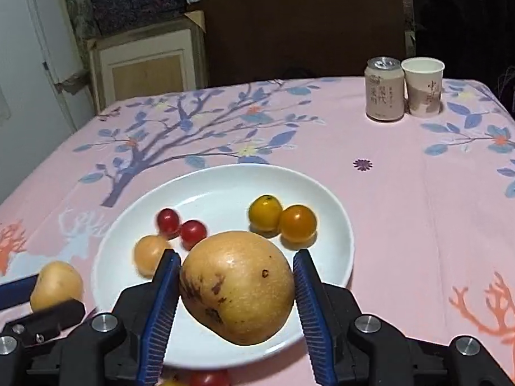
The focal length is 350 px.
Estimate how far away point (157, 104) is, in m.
0.744
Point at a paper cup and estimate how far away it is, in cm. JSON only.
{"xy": [422, 92], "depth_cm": 47.2}
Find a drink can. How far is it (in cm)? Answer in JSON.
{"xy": [383, 94], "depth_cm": 48.7}
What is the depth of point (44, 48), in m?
1.391
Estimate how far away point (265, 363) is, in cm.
24.6
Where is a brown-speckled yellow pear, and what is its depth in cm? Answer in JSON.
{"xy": [236, 286], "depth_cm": 10.5}
